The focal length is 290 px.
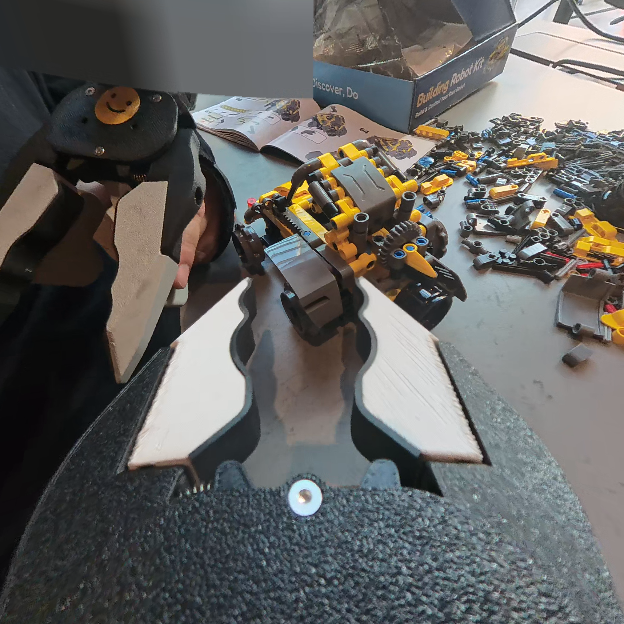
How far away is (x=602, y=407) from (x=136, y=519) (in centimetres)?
22.2

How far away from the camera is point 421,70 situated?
344mm

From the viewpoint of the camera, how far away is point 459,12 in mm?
321

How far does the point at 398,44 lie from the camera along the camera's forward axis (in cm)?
34.1

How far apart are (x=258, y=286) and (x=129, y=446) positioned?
0.184 meters

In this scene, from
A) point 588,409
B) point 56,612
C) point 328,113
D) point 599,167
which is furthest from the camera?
point 328,113

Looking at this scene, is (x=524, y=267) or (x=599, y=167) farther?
(x=599, y=167)

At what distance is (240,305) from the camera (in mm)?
113

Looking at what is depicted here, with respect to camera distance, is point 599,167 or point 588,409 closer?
point 588,409

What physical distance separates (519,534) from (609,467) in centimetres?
15.1

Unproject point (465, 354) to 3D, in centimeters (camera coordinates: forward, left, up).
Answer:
(18.9, -9.8, -2.7)

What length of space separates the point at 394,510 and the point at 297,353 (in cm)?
15.2

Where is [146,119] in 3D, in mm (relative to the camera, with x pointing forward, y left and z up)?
(154, 89, 103)

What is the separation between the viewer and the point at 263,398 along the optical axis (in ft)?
0.603

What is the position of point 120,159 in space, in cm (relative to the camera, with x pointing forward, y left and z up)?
(14.9, 10.0, 7.9)

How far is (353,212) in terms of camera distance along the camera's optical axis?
0.161 meters

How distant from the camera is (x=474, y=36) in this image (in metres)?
0.360

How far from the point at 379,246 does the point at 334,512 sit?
0.140m

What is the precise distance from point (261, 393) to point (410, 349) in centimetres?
12.0

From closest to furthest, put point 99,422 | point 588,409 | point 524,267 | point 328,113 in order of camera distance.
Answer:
1. point 99,422
2. point 588,409
3. point 524,267
4. point 328,113

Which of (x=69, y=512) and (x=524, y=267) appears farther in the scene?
(x=524, y=267)

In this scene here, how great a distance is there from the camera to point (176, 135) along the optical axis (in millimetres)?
156

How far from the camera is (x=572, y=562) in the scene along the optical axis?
0.048 metres
